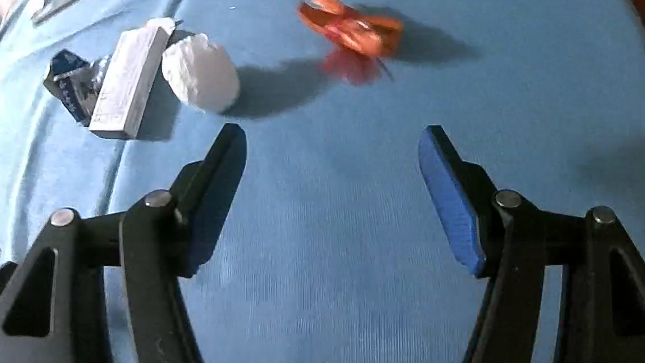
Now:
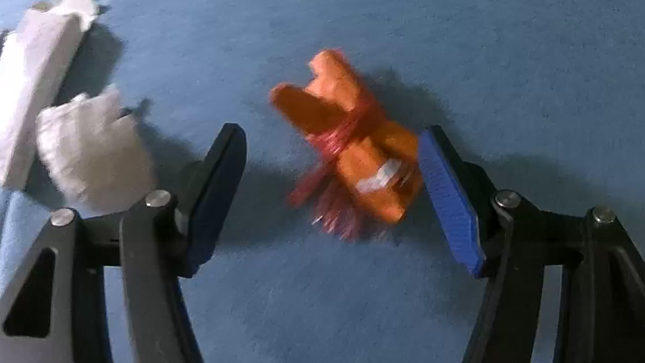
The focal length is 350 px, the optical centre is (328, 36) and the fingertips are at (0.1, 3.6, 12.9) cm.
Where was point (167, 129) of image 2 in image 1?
[240, 61]
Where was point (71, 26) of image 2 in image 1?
[160, 32]
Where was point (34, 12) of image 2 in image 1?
[129, 32]
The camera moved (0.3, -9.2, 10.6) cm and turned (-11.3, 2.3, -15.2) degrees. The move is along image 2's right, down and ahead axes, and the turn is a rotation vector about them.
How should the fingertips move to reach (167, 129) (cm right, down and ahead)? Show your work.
Match in image 1: (240, 61)
Lens distortion: noticeable, but triangulation still works here
Without the rotation = (240, 61) rotated by (11.3, -2.3, 15.2) degrees = (230, -34)
Shift in y = -34 - 129 = -163 px
Pixels from centre = -34 - 36 = -70 px
Depth = (focal length * move down - pixels from centre * move ahead) / shift = (350 * (-9.2) - (-70) * 10.6) / (-163) = (-3220 - (-742)) / (-163) = -2478 / (-163) = 15.2 cm
Right of the camera: about -7.8 cm
Down from the camera: about 4.5 cm
From the fingertips = (right, down, depth) - fingertips = (-7.8, 4.5, 15.2) - (0.1, 3.6, 12.9) = (-7.9, 0.9, 2.3) cm
Between the fingers? no
